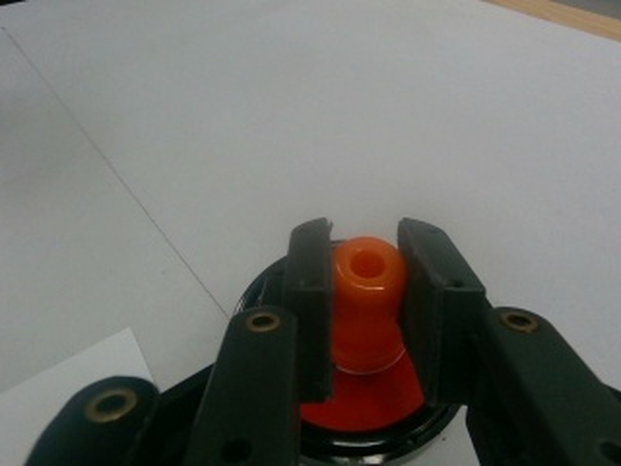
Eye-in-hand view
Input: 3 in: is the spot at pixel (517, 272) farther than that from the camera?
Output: Yes
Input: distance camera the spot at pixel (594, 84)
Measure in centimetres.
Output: 23.2 cm
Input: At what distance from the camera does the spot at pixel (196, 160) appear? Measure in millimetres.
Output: 198 mm
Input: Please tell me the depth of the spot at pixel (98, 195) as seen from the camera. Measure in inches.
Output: 7.3 in
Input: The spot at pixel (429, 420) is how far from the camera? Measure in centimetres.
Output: 10.1 cm
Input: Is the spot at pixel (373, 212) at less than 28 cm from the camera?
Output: Yes
